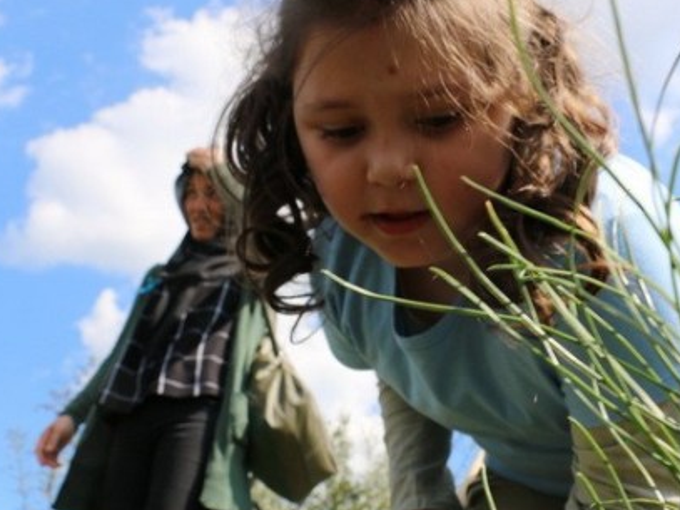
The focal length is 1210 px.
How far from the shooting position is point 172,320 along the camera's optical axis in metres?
3.69

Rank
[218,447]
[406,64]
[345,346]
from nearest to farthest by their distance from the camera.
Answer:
[406,64] < [345,346] < [218,447]

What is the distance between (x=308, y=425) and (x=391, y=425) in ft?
4.61

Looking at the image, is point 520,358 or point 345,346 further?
point 345,346

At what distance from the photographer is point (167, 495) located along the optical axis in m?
3.44

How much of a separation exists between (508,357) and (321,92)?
441 millimetres

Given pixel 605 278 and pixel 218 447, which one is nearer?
pixel 605 278

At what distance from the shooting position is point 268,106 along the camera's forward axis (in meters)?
1.98

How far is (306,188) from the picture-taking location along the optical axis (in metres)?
1.99

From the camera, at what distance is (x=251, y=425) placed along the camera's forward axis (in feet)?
11.8

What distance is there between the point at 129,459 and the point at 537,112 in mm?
2337

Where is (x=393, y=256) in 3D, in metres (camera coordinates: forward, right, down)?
(1.55, 0.07, 0.00)

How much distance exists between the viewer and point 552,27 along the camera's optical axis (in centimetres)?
170

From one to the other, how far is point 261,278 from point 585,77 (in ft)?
2.45

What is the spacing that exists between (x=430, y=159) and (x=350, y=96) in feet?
0.44

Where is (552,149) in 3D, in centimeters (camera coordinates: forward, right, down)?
(151, 26, -13)

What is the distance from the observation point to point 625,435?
66 cm

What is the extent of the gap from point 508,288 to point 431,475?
52 cm

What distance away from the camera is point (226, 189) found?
2934mm

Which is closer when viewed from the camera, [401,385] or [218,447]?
[401,385]

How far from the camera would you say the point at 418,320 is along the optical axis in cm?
181

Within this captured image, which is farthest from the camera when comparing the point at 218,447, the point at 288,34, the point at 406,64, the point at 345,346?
the point at 218,447

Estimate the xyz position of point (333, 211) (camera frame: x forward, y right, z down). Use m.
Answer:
(1.56, -0.01, -0.06)
